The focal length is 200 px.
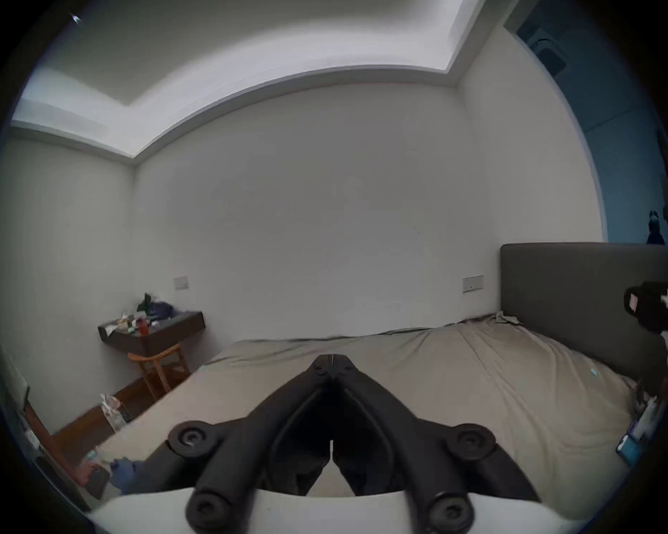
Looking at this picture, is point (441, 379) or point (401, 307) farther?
point (401, 307)

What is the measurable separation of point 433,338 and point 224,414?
1.134 m

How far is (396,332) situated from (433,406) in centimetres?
70.2

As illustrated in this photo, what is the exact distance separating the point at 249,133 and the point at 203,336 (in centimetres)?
166.2

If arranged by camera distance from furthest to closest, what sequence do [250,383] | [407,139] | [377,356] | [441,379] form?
[407,139]
[377,356]
[250,383]
[441,379]

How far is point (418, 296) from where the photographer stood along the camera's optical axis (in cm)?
121.9

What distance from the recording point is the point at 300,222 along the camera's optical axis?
1.251 m

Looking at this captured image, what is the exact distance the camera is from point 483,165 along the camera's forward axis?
3.556ft

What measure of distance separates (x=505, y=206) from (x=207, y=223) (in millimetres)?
2149

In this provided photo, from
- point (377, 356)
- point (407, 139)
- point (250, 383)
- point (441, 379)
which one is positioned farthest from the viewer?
point (407, 139)

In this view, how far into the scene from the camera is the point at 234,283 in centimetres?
132.2

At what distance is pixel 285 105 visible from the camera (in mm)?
1198

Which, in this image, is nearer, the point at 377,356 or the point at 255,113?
the point at 377,356

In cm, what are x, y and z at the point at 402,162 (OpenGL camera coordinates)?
(44.3, 68.4, -116.0)

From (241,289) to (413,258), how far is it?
116.8 cm

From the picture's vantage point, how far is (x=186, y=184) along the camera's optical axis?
1.306m

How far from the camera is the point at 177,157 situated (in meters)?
1.297

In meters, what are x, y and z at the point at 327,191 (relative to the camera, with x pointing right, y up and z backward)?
(-0.039, 0.474, -1.222)

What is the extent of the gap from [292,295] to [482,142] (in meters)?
1.777

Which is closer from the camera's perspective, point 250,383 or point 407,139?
point 250,383

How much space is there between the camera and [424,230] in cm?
118.3

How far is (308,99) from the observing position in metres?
1.179

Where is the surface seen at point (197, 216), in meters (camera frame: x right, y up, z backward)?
(-1.055, 0.396, -1.314)
